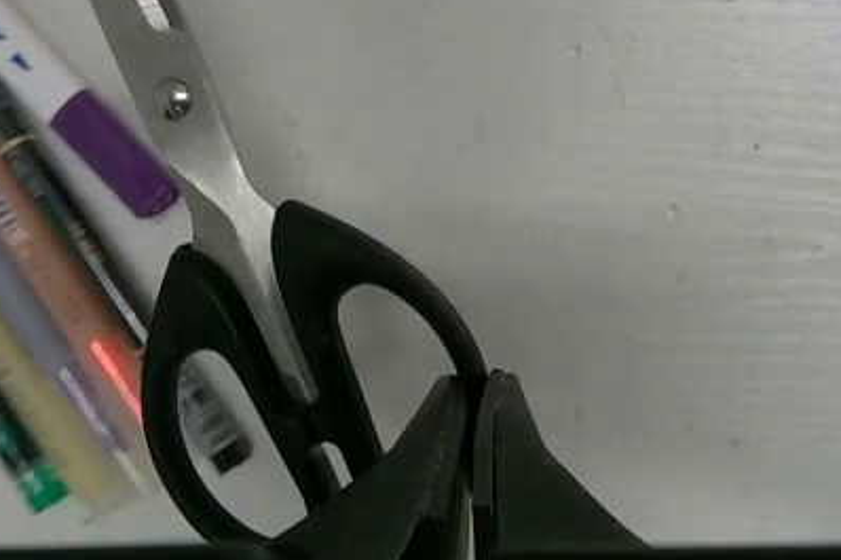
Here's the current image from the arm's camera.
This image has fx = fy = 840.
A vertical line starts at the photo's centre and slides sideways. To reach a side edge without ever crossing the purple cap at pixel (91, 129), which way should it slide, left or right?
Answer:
right
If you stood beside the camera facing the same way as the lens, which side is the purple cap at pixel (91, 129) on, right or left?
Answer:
left
